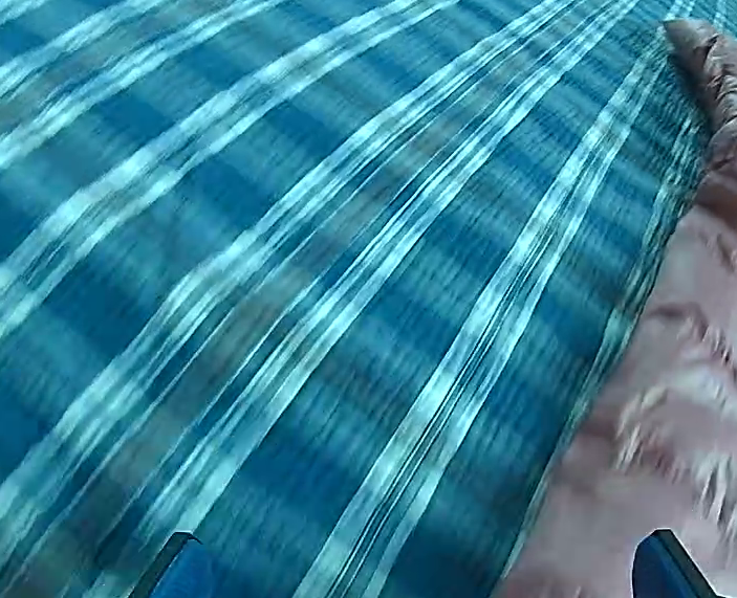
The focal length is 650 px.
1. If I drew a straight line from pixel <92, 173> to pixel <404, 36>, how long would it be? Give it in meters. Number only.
0.153
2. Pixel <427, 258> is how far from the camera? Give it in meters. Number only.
0.205
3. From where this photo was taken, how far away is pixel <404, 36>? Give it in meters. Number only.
0.271
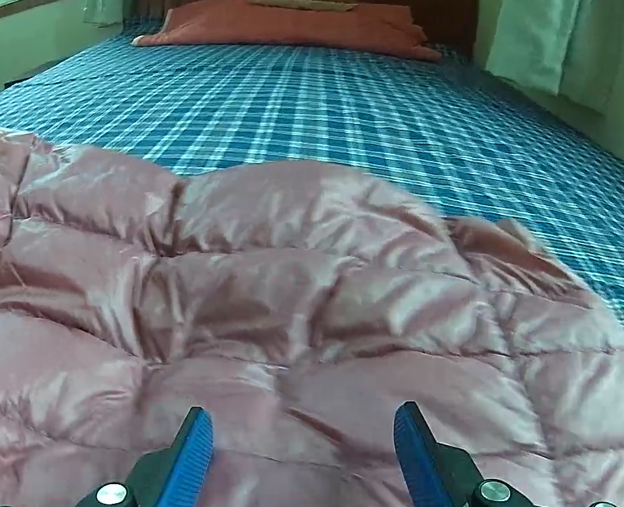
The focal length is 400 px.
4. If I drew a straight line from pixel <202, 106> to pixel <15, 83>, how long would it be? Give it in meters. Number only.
1.448
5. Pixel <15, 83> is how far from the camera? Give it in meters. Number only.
1.254
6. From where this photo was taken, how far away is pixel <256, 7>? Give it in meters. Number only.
1.174
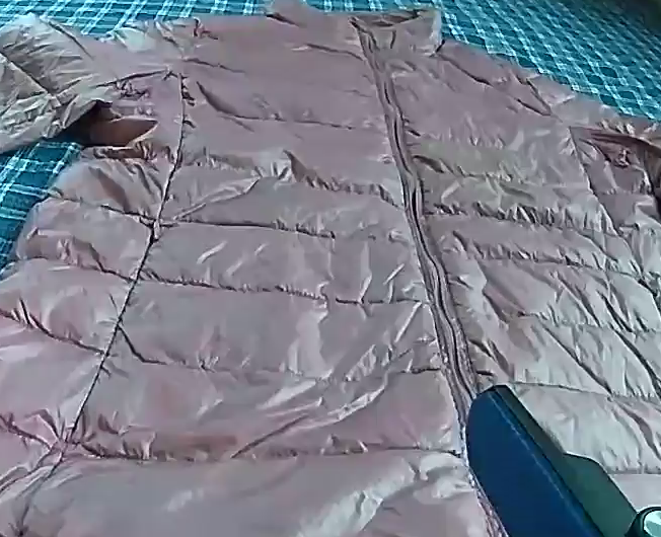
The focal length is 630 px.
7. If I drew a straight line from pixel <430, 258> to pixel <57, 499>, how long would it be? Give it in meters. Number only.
0.281
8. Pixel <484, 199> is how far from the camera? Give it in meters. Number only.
0.491
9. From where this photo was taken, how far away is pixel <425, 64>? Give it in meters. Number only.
0.663
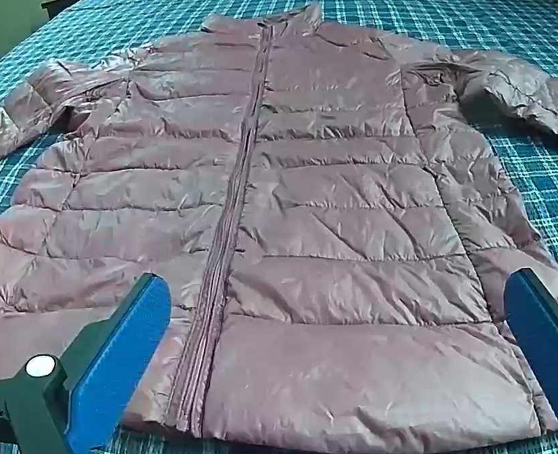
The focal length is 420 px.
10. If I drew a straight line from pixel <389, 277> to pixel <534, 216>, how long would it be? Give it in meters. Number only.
0.159
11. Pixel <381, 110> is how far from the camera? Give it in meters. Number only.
0.428
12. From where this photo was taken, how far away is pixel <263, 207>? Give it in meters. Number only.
0.338
